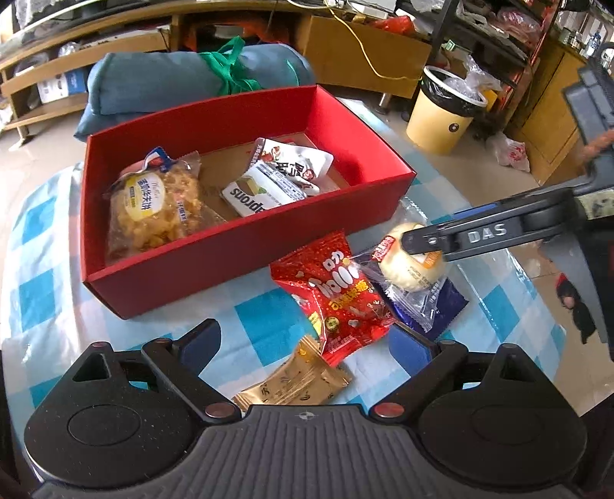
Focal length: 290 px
Seen from the camera, the wrapped round yellow cake at 410,264 lies at a depth of 20.7 centimeters.
Seen from the camera, the red candy bag at 338,291 lies at a depth of 22.5 centimeters.
Seen from the camera, the dark blue packet at 441,308 lies at a depth of 24.0 centimeters.
Seen from the camera, pixel 314,282 lies at a depth of 22.1 centimeters.
Seen from the camera, the yellow snack bag at 153,203 lies at a depth of 19.2 centimeters.
Seen from the camera, pixel 365,316 lies at a depth of 21.3 centimeters.
From the viewpoint of this photo, the red box at 245,245 is 19.9 centimeters away.
The depth of the yellow bin at 445,111 is 76.4 centimeters.
